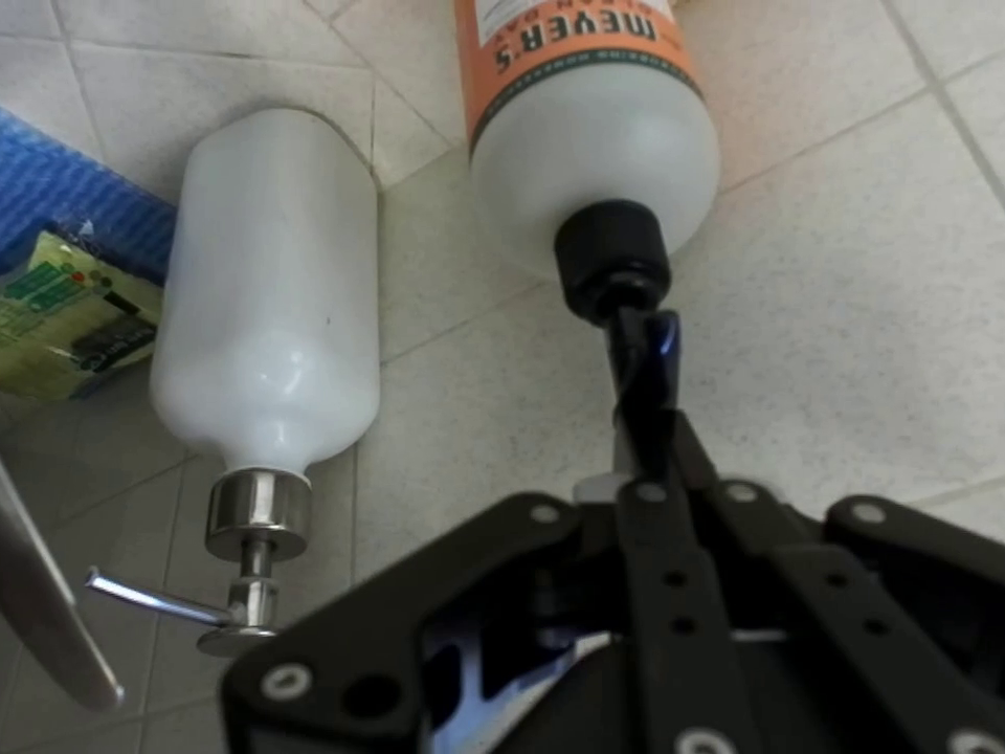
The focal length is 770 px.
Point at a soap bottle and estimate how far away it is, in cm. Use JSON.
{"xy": [592, 132], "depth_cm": 18.5}
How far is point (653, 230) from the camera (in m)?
0.19
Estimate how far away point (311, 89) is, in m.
0.30
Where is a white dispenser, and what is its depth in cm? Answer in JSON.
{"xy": [266, 362], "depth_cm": 24.3}
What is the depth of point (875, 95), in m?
0.22
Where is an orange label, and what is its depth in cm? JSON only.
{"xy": [527, 38], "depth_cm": 19.9}
